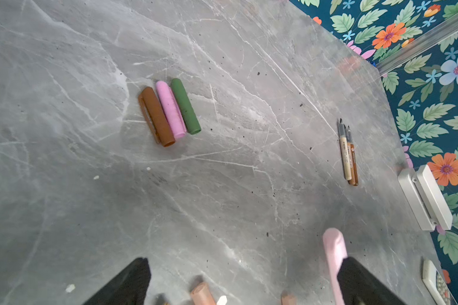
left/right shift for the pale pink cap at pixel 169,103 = 3.0 in to the left
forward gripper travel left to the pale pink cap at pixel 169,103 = 5.8 in
